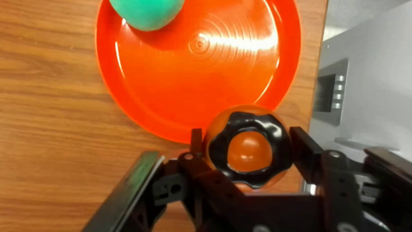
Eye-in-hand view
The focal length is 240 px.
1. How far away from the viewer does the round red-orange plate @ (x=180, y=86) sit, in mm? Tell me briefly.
239 millimetres.
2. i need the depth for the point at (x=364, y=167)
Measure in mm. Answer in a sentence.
It's 118 millimetres away.
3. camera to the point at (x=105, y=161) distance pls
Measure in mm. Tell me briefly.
Roughly 241 millimetres.
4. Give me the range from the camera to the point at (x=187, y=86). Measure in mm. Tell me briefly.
Close to 239 millimetres.
